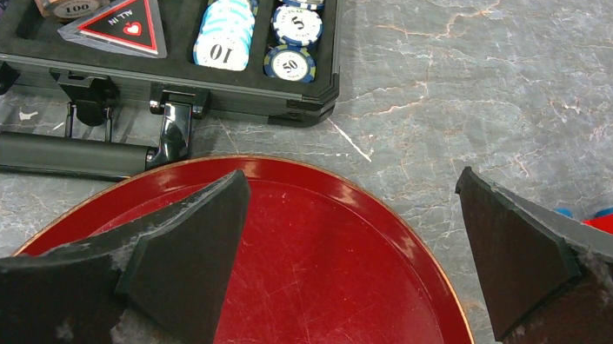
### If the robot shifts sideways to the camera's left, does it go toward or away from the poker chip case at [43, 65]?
toward

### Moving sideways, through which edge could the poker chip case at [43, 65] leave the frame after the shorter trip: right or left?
left

